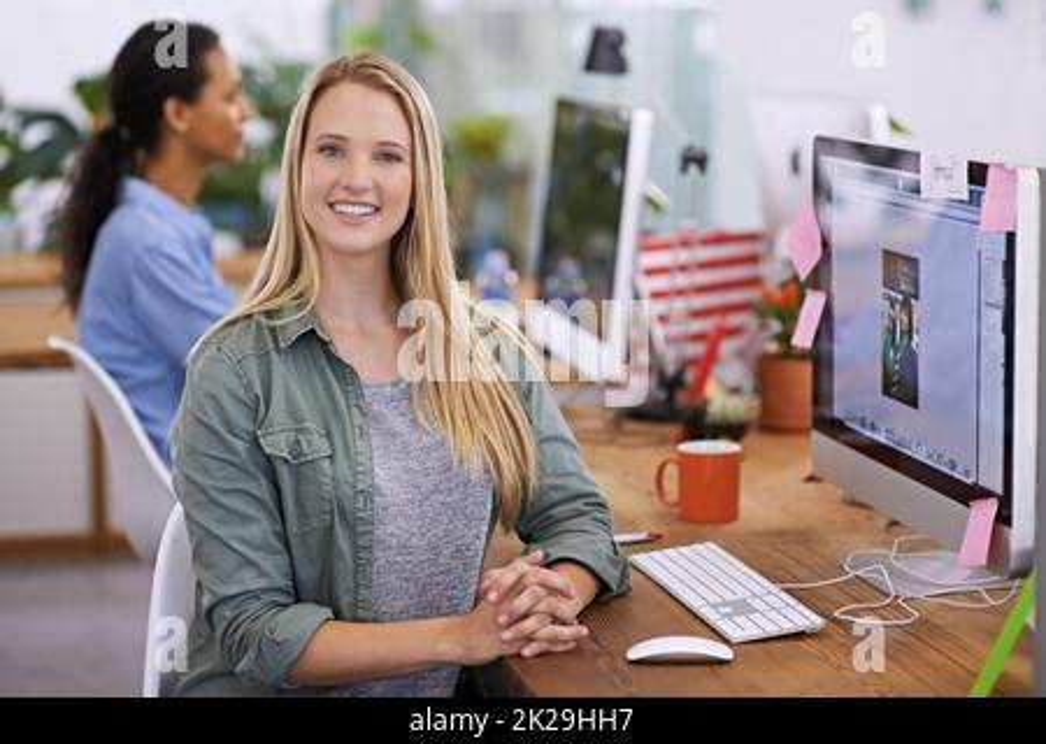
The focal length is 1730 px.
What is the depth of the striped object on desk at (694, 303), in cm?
308.2
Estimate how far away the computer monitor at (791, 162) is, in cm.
316.0
